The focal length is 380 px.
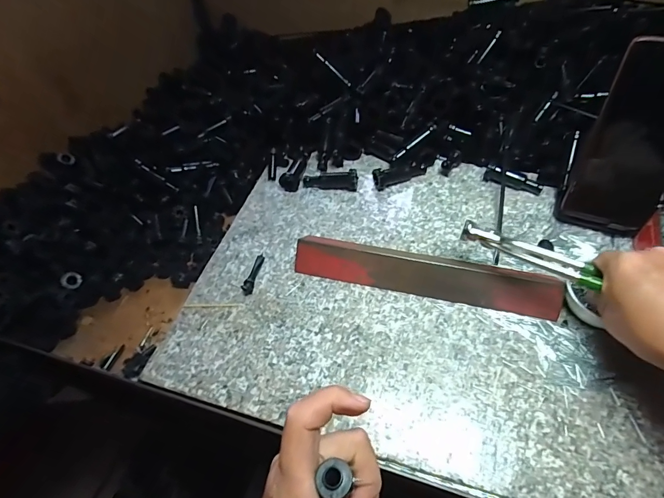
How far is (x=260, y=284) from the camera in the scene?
41.1 cm

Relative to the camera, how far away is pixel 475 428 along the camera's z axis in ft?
1.003

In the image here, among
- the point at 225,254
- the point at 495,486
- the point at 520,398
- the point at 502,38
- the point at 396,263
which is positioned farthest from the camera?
the point at 502,38

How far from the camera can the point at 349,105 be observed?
50.0 centimetres

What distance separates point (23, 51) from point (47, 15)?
5.8cm

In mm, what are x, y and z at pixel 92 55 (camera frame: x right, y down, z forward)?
(-334, -271, 560)

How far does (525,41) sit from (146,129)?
517 mm

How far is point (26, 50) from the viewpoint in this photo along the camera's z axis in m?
0.472

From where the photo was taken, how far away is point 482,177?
46.9cm

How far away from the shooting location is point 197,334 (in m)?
0.386

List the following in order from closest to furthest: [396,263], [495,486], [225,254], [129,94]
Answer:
[495,486] < [396,263] < [225,254] < [129,94]

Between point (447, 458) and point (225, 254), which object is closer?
point (447, 458)

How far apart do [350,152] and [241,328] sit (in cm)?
26.3

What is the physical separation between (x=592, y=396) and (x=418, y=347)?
5.80 inches

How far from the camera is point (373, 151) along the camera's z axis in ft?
1.672

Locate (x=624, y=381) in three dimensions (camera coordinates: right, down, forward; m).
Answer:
(0.249, 0.112, 0.313)

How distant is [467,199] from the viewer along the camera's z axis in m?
0.451

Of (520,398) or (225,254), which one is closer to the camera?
(520,398)

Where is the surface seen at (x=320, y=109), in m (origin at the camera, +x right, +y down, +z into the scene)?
(-0.015, -0.186, 0.511)

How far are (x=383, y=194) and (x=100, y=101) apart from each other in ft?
1.497

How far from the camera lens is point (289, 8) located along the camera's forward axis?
794 mm

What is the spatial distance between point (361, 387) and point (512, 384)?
0.130 m

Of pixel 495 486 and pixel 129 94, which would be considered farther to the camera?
pixel 129 94
